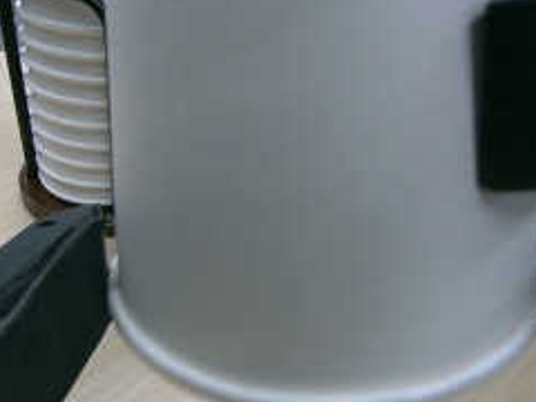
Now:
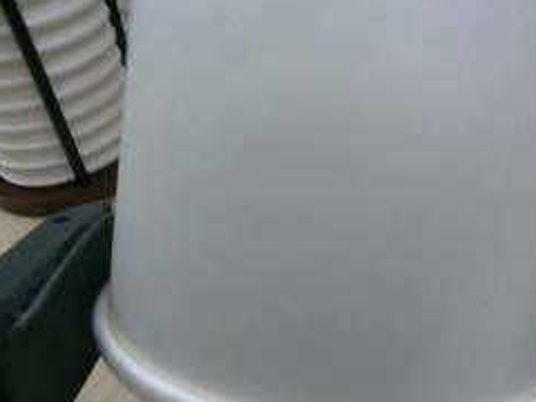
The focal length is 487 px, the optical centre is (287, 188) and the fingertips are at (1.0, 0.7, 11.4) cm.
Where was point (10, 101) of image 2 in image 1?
[78, 119]
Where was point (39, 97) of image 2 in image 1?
[106, 122]
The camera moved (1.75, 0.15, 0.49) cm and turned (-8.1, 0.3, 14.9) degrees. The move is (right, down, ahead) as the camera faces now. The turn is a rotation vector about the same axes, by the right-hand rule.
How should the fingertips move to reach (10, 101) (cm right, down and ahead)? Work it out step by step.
In image 1: (78, 119)
Lens distortion: small
With the camera's turn undone = (78, 119) rotated by (8.1, -0.3, -14.9) degrees = (50, 106)
Parallax in x = 50 - 10 = 40 px
Pixels from centre = 50 - 287 = -237 px
Depth = (focal length · move right - pixels from centre · move ahead) / parallax = (487 · 1.75 - (-237) · 0.49) / 40 = (852.25 - (-116.13)) / 40 = 968.38 / 40 = 24.2 cm
Right of the camera ≈ -13.9 cm
Down from the camera ≈ -4.4 cm
Offset = (right, down, depth) - fingertips = (-13.9, -4.4, 24.2) - (1.0, 0.7, 11.4) = (-14.9, -5.1, 12.8) cm
Is that point where the fingertips would close? no
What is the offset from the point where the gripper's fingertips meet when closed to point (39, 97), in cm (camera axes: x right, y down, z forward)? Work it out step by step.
In image 1: (106, 122)
Lens distortion: small
With the camera's turn undone = (106, 122) rotated by (8.1, -0.3, -14.9) degrees = (79, 102)
Parallax in x = 79 - 39 = 40 px
Pixels from centre = 79 - 287 = -208 px
Depth = (focal length · move right - pixels from centre · move ahead) / parallax = (487 · 1.75 - (-208) · 0.49) / 40 = (852.25 - (-101.92)) / 40 = 954.17 / 40 = 23.9 cm
Right of the camera = (x - centre x) · depth / focal length = (39 - 287) · 23.9 / 487 = -12.2 cm
Down from the camera = (y - centre y) · depth / focal length = (97 - 188) · 23.9 / 487 = -4.5 cm
Offset = (right, down, depth) - fingertips = (-12.2, -4.5, 23.9) - (1.0, 0.7, 11.4) = (-13.2, -5.2, 12.5) cm
Is that point where the fingertips would close? no
